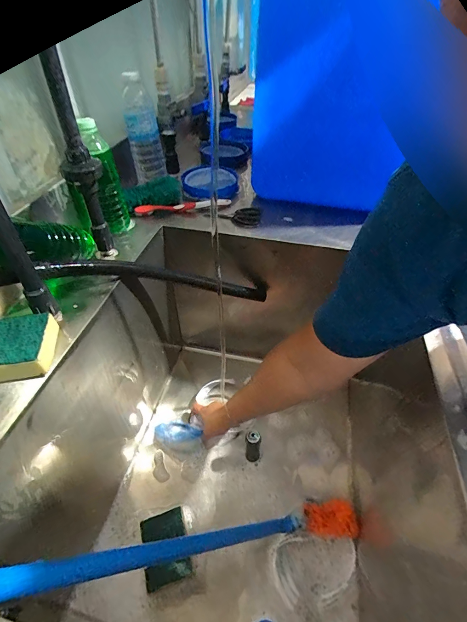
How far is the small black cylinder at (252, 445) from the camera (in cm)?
60.3
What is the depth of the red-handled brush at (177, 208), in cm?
62.0
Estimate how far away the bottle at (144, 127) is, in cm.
61.8
